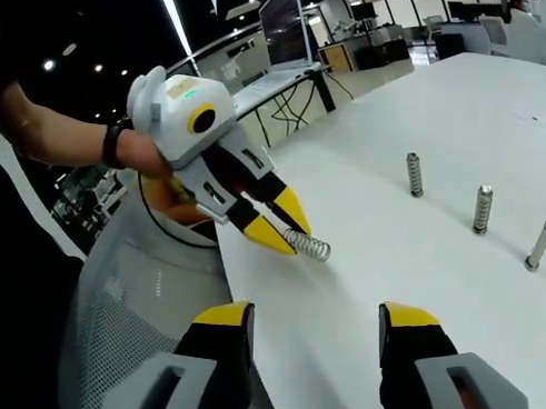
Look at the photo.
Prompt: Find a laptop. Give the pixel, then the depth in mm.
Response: (283, 26), 499 millimeters

